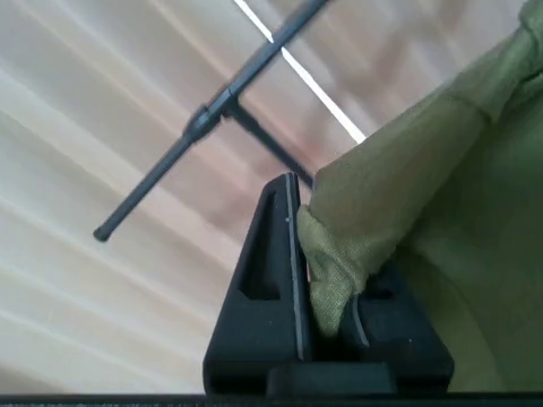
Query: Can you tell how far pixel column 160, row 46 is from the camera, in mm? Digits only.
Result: 689
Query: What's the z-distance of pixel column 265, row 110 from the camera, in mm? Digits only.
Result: 788
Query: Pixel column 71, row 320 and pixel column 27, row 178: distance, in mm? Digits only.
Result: 462
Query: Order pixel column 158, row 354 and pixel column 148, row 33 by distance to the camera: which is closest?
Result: pixel column 148, row 33
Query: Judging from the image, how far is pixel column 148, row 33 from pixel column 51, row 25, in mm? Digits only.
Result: 159
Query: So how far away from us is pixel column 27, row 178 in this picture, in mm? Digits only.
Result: 807
